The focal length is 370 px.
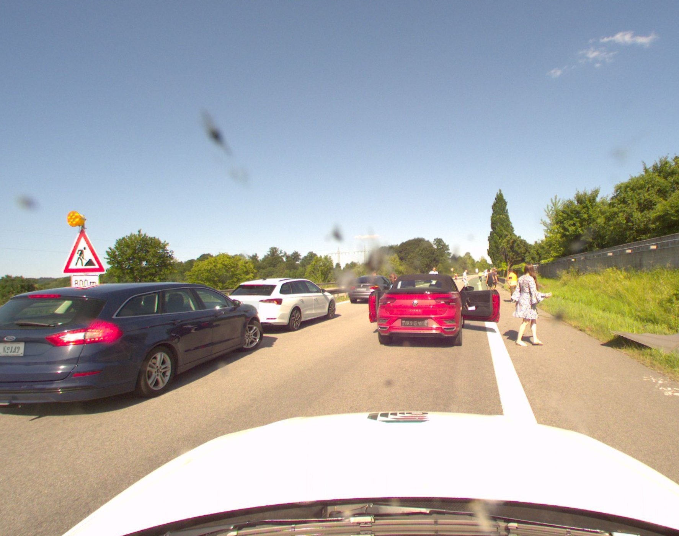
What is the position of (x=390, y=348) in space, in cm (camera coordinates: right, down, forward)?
(106, 159, 737)

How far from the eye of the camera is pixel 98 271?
30.8ft

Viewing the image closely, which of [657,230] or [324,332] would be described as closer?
[324,332]

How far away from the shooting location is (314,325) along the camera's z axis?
11582mm

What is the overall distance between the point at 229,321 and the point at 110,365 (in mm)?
2469

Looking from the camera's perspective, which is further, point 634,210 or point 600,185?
point 600,185

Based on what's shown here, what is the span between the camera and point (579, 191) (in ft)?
86.2

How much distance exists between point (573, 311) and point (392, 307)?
24.3ft

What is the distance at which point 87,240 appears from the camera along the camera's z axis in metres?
9.48

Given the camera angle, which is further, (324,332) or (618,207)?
(618,207)

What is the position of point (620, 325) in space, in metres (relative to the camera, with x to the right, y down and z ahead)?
(7.12, 1.44, 8.47)

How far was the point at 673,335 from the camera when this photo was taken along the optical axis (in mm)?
7676

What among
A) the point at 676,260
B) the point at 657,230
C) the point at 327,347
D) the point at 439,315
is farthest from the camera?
the point at 657,230

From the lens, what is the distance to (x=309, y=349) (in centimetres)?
786

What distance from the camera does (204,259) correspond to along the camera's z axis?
49.4 meters

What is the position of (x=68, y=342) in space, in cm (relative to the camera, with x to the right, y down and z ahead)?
(-285, 80, 445)

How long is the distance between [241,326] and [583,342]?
23.1 feet

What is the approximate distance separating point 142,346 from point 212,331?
1521 millimetres

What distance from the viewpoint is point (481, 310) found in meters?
8.81

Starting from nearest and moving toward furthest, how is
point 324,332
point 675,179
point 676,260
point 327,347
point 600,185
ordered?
point 327,347, point 324,332, point 676,260, point 675,179, point 600,185

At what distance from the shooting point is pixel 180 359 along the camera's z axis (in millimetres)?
5724

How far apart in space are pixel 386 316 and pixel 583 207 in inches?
990

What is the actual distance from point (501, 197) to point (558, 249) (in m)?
27.7
